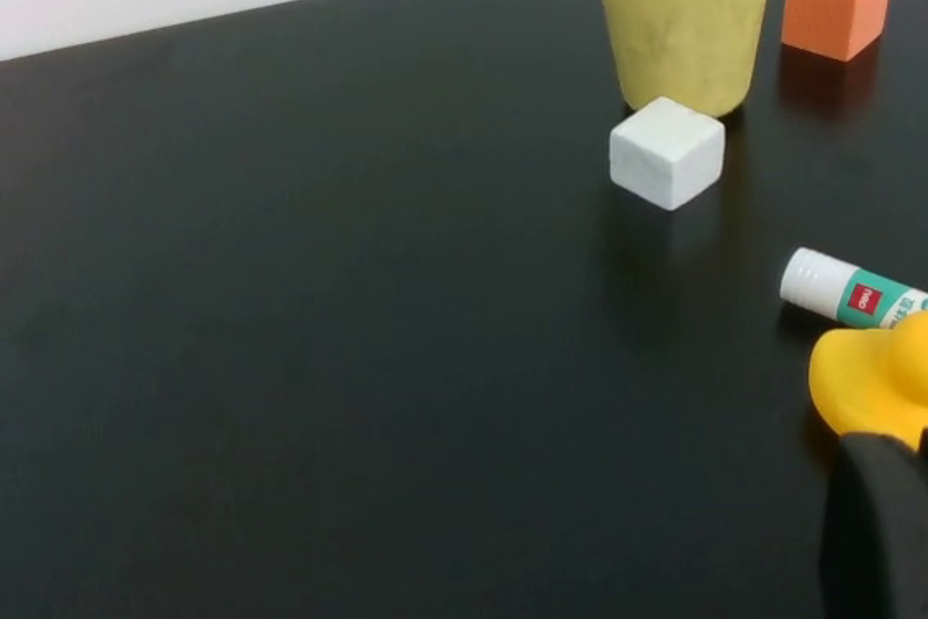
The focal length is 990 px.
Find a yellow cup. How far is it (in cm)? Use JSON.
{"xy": [684, 15], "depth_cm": 41.8}
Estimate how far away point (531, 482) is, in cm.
31.0
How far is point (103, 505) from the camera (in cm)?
31.4
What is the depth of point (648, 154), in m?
0.405
